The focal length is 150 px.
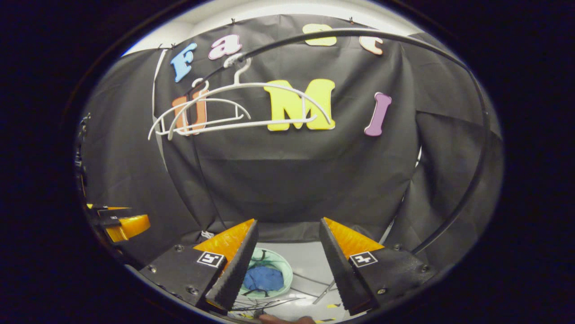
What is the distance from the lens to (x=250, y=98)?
0.631 m

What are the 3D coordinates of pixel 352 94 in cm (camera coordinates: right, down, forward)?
(32.5, -41.2, 59.4)

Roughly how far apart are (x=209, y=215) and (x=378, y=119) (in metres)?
1.360

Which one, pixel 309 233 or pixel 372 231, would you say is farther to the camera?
pixel 309 233

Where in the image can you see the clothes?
[263,277]

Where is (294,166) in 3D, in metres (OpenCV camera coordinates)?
(0.030, 0.005, 0.782)

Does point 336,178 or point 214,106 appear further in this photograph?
point 336,178

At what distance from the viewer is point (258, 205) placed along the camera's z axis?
93.4 cm

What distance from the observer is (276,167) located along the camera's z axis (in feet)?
2.570

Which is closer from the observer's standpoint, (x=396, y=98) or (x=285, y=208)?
(x=396, y=98)

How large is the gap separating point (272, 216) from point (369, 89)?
1.130 m

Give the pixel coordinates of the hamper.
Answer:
[283,265]

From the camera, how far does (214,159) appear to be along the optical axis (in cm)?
77.1

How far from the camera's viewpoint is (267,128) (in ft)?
2.284

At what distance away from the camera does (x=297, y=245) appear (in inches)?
41.13

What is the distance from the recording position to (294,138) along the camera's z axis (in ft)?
2.330

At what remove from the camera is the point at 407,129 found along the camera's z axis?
0.618 m

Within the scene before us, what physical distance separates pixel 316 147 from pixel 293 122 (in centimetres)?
47.9

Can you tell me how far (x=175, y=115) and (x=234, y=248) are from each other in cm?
98.0
